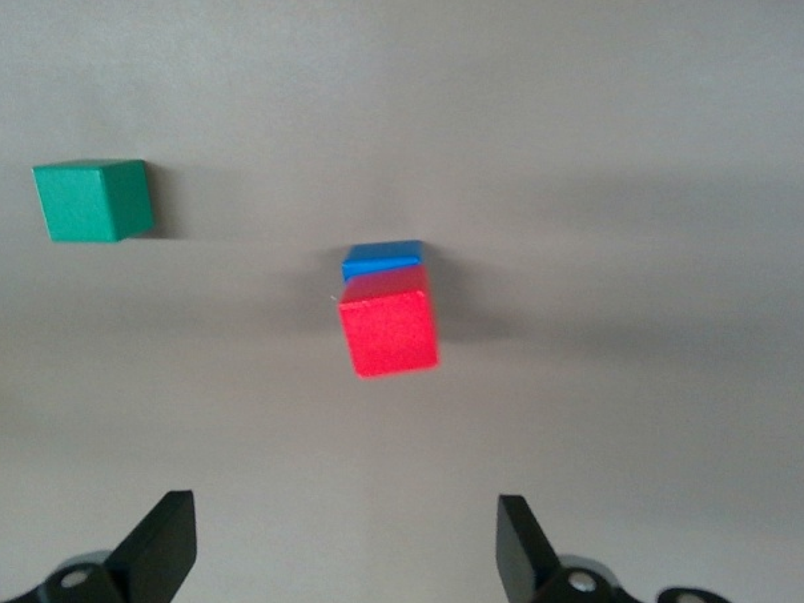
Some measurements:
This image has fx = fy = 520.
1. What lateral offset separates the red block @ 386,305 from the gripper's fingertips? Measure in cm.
1.3 centimetres right, approximately.
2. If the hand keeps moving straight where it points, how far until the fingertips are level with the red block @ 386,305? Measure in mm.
Around 119 millimetres forward.
